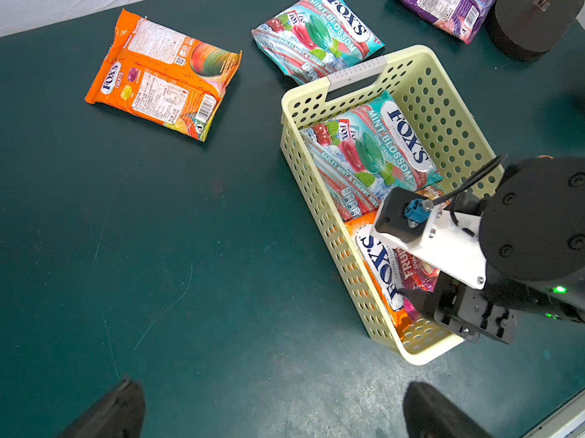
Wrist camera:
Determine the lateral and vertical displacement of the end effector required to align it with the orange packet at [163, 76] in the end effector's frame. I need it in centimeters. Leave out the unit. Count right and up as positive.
(-14.1, 10.2)

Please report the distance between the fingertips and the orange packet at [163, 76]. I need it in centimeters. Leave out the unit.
38.7

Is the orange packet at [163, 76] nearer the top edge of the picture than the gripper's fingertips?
yes

